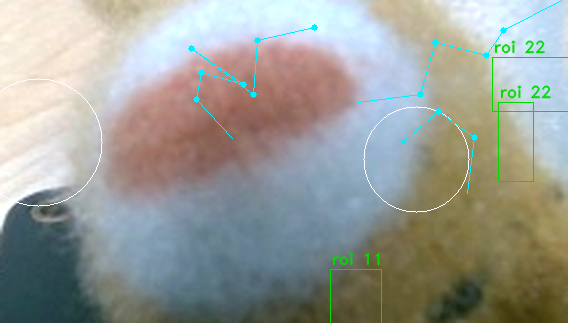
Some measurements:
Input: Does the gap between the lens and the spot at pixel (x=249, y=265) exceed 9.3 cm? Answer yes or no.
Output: No
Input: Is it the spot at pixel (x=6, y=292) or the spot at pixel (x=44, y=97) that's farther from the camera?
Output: The spot at pixel (x=44, y=97)
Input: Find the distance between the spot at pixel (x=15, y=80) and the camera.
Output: Around 19 cm
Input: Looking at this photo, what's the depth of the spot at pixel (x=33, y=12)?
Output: Around 19 cm
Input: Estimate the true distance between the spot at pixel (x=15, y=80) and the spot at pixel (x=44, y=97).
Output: Around 1 cm
